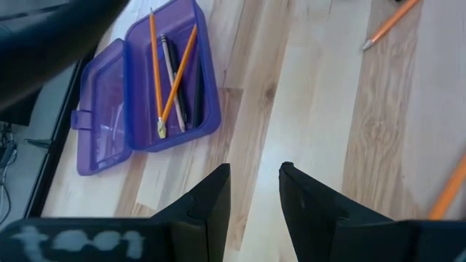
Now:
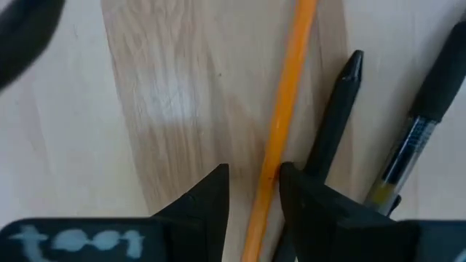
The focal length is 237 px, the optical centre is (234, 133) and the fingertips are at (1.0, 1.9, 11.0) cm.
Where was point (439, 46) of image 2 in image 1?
out of view
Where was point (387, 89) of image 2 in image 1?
out of view
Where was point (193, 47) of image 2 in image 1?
[392, 160]
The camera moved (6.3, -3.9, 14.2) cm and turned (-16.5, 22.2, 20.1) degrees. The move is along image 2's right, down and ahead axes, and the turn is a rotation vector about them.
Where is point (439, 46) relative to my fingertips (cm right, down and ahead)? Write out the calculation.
Match in image 1: out of view, so can't triangulate
Depth by eye ≈ 10.0 cm
Right of the camera ≈ 8.8 cm
Down from the camera ≈ -3.7 cm
From the fingertips = (right, down, depth) − fingertips = (8.8, -3.7, 10.0) − (1.0, 1.9, 11.0) = (7.8, -5.6, -1.0) cm
Would closing now pinch that exact spot? no
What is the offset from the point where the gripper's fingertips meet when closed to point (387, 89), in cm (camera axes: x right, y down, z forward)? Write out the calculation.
Match in image 1: out of view, so can't triangulate
Depth by eye ≈ 10.5 cm
Right of the camera = (x − centre x) × depth / focal length = (387 − 234) × 10.5 / 237 = 6.8 cm
Down from the camera = (y − centre y) × depth / focal length = (89 − 133) × 10.5 / 237 = -1.9 cm
From the fingertips = (right, down, depth) − fingertips = (6.8, -1.9, 10.5) − (1.0, 1.9, 11.0) = (5.8, -3.8, -0.5) cm
Would closing now pinch that exact spot? no
